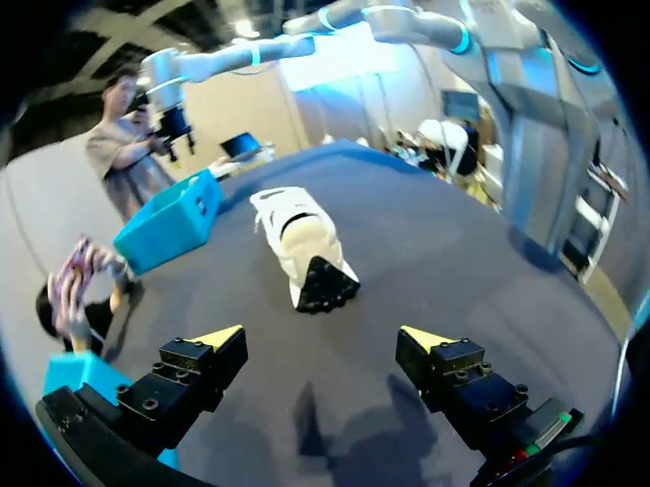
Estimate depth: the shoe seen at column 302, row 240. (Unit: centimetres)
22.6
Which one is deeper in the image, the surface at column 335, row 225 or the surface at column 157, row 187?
surface at column 157, row 187
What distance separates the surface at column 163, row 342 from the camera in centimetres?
27.3
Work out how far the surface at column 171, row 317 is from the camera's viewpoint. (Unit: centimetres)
32.0
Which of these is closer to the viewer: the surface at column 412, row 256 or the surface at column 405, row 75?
surface at column 412, row 256
